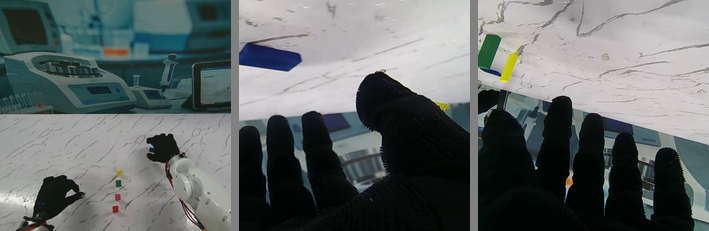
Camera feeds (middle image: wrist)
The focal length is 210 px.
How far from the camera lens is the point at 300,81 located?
0.655 ft

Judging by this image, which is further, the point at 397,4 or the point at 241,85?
the point at 241,85

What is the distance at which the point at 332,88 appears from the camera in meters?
0.246

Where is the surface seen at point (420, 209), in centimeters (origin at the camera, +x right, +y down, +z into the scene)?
(1.4, 2.1, 5.1)

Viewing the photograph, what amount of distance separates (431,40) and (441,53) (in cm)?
3.7

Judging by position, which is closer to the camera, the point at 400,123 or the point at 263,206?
the point at 400,123

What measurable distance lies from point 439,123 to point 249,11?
0.312 ft

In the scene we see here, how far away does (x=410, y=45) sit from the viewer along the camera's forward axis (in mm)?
179

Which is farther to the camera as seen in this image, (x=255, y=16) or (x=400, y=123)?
(x=255, y=16)

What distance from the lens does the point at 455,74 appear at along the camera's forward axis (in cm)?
29.5

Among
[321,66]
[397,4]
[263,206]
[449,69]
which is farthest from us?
[449,69]

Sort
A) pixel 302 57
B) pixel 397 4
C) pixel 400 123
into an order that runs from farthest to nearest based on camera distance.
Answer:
pixel 302 57, pixel 397 4, pixel 400 123

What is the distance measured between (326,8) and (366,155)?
57.0 centimetres

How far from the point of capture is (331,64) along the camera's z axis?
17.6 centimetres

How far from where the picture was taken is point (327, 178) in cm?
11.0

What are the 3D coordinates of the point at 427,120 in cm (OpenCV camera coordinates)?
(2.1, 0.1, 6.8)

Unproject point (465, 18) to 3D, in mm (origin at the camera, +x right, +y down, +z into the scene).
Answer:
(72, -65, 157)

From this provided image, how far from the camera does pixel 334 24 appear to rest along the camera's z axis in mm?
123

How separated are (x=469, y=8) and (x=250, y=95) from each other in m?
0.197

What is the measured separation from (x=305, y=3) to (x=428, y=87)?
267 mm

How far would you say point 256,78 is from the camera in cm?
16.8

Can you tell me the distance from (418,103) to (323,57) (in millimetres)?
106

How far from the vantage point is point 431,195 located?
53 millimetres
